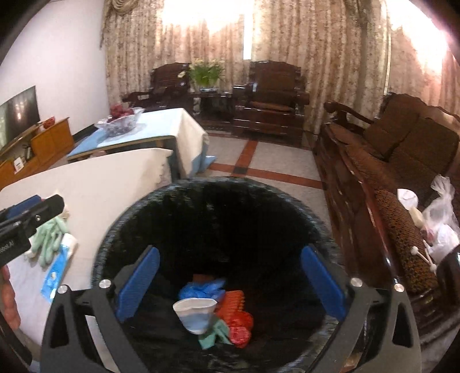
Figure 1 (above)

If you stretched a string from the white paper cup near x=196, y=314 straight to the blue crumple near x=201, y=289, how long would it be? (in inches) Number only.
2.9

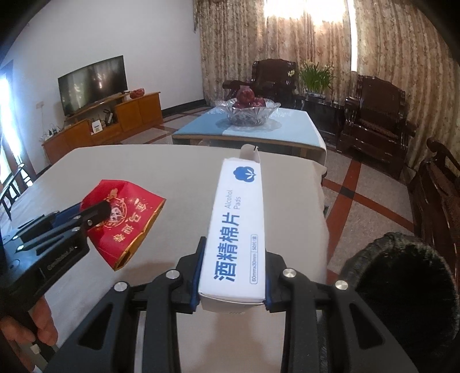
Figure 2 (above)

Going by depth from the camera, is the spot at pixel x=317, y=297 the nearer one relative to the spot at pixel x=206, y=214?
yes

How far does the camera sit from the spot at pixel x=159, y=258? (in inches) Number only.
9.1

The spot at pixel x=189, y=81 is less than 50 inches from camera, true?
no

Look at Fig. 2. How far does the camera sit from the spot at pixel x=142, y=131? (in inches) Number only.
99.6

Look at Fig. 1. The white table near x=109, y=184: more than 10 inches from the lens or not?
yes

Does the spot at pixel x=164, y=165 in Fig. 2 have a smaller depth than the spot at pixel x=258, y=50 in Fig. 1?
yes

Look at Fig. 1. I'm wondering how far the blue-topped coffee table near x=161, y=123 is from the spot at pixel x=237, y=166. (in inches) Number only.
30.6

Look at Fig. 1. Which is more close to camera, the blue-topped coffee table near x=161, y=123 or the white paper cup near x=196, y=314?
white paper cup

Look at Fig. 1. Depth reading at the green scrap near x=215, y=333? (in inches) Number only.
11.4

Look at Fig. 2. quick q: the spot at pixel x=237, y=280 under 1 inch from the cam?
no

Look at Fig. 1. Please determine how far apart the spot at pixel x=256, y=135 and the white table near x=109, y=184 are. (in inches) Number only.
73.4

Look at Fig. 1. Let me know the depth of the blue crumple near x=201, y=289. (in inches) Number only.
14.1

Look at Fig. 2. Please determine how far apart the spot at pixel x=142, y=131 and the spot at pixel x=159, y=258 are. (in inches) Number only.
114.2

